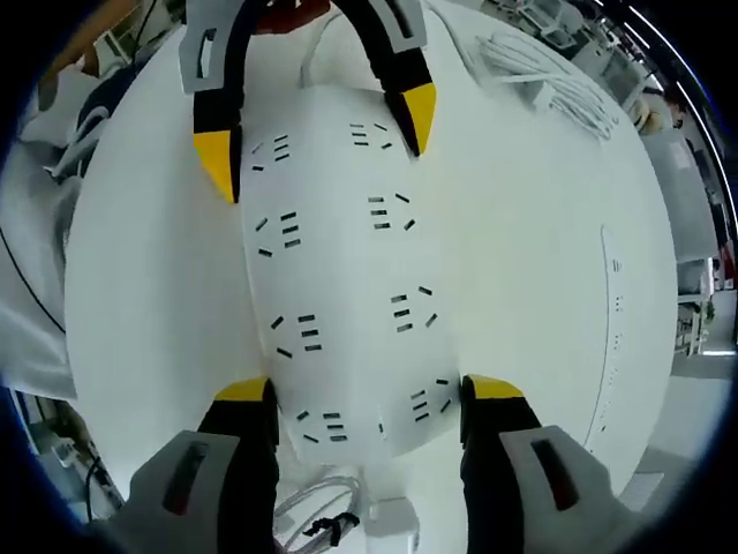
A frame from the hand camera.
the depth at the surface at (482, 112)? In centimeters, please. ~15.4 centimeters.
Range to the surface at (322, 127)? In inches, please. ~4.1 inches.
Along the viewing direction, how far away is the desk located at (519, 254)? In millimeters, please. ~143 millimeters.
